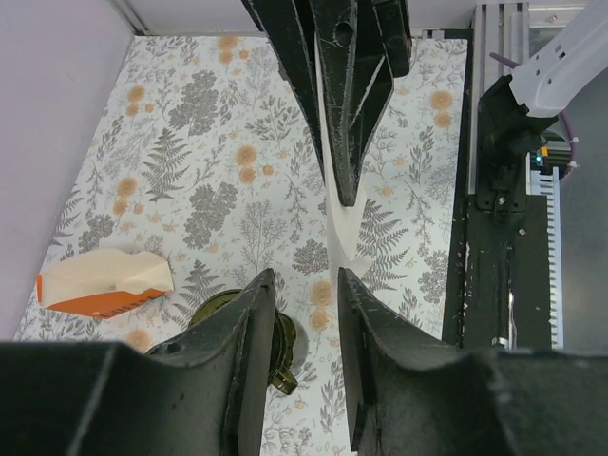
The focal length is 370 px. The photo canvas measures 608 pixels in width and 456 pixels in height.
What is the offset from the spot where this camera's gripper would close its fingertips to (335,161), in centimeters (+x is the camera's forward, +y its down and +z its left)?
(3.3, -5.3, -1.5)

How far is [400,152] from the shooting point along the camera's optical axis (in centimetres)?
62.4

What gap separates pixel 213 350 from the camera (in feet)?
0.24

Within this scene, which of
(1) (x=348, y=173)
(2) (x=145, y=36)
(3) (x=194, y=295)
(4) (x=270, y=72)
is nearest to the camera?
(1) (x=348, y=173)

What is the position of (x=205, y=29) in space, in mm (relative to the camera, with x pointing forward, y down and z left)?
(833, -450, 235)

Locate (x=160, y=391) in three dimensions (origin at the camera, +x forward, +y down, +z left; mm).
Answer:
(41, 18, 17)

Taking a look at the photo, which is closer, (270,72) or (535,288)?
(535,288)

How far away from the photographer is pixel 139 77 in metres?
0.79

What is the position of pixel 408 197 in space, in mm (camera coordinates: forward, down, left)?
(597, -51, -159)

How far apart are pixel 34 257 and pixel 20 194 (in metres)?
0.12

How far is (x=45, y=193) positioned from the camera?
68.0cm

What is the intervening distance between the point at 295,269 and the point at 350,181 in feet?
1.37

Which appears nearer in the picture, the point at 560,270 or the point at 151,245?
the point at 560,270

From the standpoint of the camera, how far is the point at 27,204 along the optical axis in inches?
25.59

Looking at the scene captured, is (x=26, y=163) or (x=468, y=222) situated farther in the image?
(x=26, y=163)

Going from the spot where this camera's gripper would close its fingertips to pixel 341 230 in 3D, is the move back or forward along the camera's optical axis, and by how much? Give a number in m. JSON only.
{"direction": "forward", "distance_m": 0.038}

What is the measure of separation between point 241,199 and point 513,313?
45.5 cm

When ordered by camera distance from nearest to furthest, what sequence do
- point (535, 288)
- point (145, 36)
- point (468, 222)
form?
1. point (535, 288)
2. point (468, 222)
3. point (145, 36)

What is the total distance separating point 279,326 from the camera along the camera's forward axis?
40.9 cm

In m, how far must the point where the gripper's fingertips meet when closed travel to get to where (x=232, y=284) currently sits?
0.48

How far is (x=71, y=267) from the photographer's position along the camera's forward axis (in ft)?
1.74

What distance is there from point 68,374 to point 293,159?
2.094 feet

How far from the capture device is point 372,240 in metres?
0.58

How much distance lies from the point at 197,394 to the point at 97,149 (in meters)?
0.83

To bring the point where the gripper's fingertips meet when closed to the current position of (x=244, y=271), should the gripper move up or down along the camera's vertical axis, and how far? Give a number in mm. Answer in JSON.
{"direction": "down", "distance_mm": 49}

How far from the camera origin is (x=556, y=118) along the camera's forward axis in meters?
0.45

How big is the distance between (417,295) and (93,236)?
578 mm
